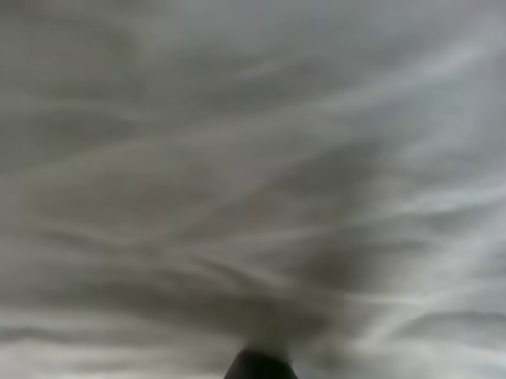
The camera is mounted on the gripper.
fingertip offset to the cloth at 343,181:
right by 1.5 cm, then up by 4.8 cm, then back by 0.2 cm
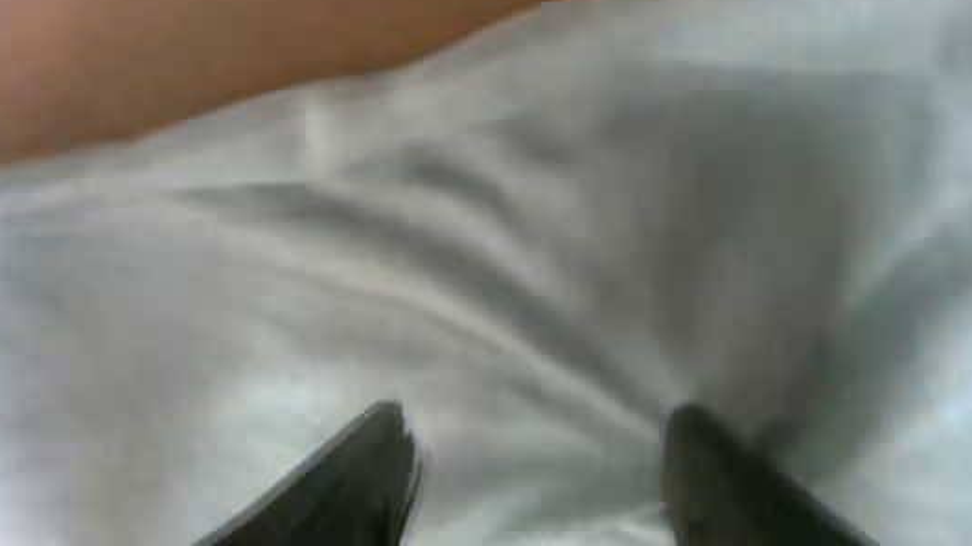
fingertip offset to the cloth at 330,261:
left by 4.7 cm, then up by 0.4 cm, then forward by 4.8 cm
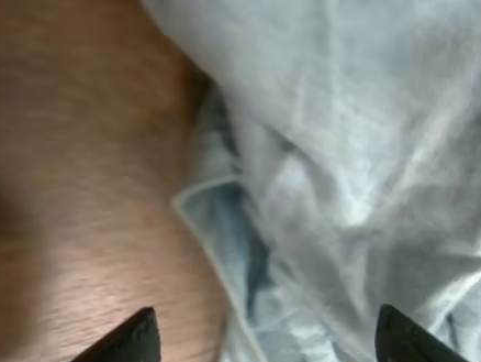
fingertip offset to the cloth at 406,183:
right by 4.8 cm, then up by 2.3 cm, then forward by 4.1 cm
